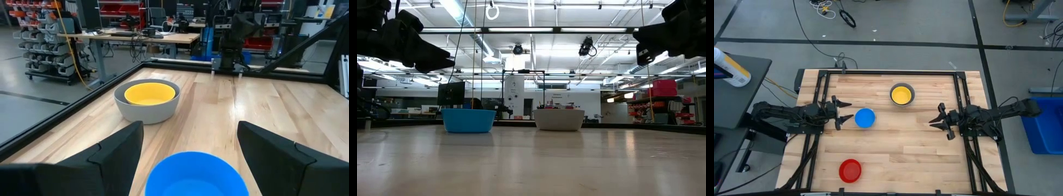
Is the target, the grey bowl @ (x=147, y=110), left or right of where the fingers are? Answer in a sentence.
To center on the grey bowl @ (x=147, y=110), the arm must translate left.
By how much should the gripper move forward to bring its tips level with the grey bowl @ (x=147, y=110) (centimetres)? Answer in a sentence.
The remaining forward travel before the fingers are even with the grey bowl @ (x=147, y=110) is 23.9 centimetres.
